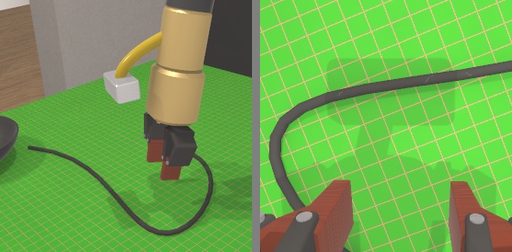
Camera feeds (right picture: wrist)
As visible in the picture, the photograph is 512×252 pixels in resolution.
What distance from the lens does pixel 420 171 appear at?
14.2 centimetres

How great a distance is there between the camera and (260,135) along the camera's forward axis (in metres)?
0.161

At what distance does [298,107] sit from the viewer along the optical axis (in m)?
0.149

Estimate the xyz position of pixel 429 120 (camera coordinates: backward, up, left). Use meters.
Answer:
(-0.140, 0.004, -0.026)

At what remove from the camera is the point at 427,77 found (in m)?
0.133

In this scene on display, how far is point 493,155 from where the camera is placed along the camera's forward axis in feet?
0.437

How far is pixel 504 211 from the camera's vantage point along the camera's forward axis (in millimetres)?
133

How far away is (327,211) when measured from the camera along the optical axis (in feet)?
0.282

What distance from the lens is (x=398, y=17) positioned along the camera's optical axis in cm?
14.1

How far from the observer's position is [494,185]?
0.134 metres
